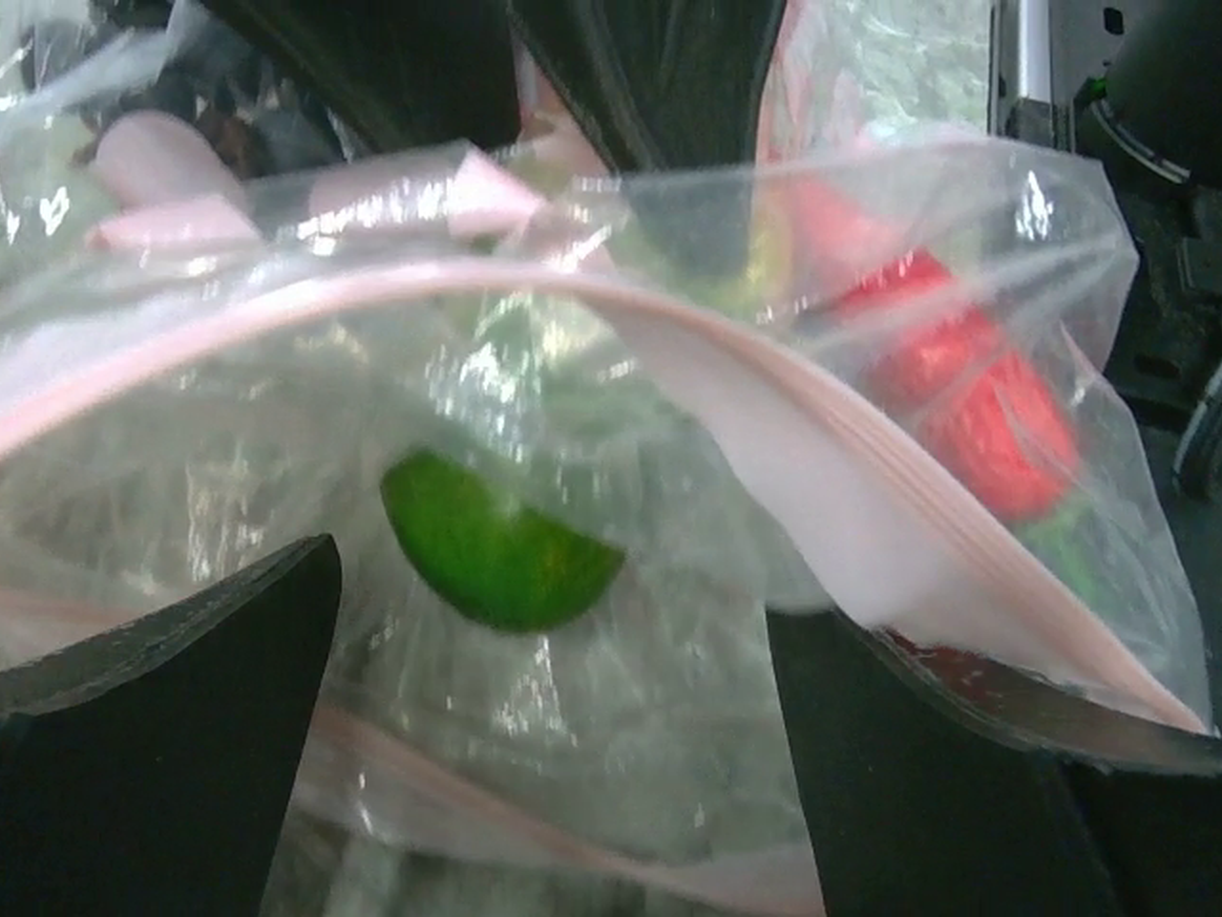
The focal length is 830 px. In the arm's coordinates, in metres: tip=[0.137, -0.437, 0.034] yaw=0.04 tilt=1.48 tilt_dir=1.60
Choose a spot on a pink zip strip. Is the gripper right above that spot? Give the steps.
Pink zip strip: pixel (732, 383)
Going straight down, the gripper lands at: (550, 560)
Error right in the image ~ 0.021 m
Error up in the image ~ -0.007 m, ignoring height (the point only appears above the landing spot because of the viewpoint)
Image right, in the arm's axes = (cos(yaw), sin(yaw)) = (cos(0.04), sin(0.04)) = (0.999, 0.040)
Image up, in the arm's axes = (-sin(yaw), cos(yaw)) = (-0.040, 0.999)
Move = error right * image right + error up * image up = 0.021 * (0.999, 0.040) + (-0.007) * (-0.040, 0.999) = (0.021, -0.006) m
Target = tip + move = (0.137, -0.437) + (0.021, -0.006) = (0.158, -0.443) m
Distance to move = sqrt(0.021**2 + (-0.006)**2) = 0.022 m
Lined up (within 0.02 m)? 0.022 >= 0.02, so no
